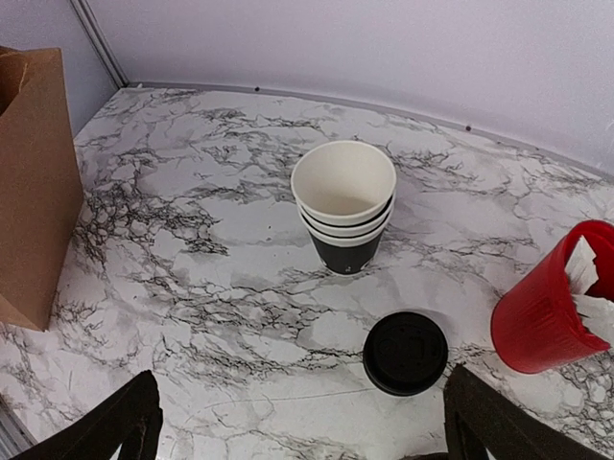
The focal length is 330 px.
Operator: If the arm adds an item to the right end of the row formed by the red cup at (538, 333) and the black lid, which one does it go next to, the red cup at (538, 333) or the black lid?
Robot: the red cup
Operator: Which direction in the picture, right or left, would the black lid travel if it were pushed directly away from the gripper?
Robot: right
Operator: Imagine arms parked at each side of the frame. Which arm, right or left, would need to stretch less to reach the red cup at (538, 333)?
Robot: right
